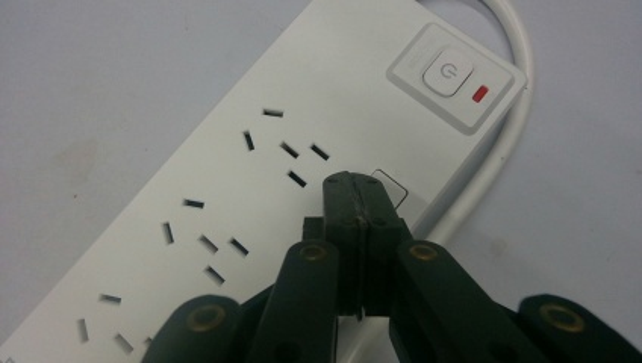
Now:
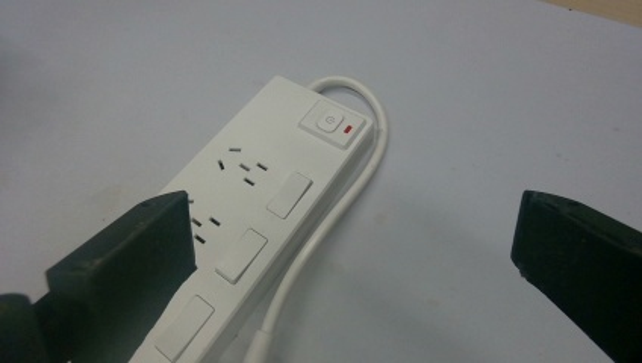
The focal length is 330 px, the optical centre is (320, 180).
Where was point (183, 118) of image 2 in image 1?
[187, 30]
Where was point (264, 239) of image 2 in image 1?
hidden
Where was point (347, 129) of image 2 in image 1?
[479, 93]
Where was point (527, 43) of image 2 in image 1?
out of view
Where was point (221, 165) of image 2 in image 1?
[249, 141]
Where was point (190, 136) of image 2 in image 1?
[197, 65]
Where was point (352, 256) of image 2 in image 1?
hidden
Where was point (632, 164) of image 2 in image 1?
out of view
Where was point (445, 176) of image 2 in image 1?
[623, 184]
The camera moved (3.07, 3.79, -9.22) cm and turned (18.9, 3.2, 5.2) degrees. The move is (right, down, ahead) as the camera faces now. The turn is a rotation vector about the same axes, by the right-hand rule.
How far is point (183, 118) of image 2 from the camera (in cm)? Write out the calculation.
Match in image 1: (187, 30)
Lens distortion: small
With the camera's turn undone = (187, 30) rotated by (-18.9, -3.2, -5.2) degrees = (169, 158)
Disparity in y = 158 - 118 = 40 px
Pixels from centre = 158 - 180 = -22 px
Depth = (focal length · move down - pixels from centre · move ahead) / disparity = (330 · 3.79 - (-22) · (-9.22)) / 40 = (1250.7 - 202.84) / 40 = 1047.86 / 40 = 26.2 cm
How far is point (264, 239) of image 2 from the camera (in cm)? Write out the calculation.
Match in image 1: hidden, so can't triangulate
Estimated depth ≈ 18.5 cm
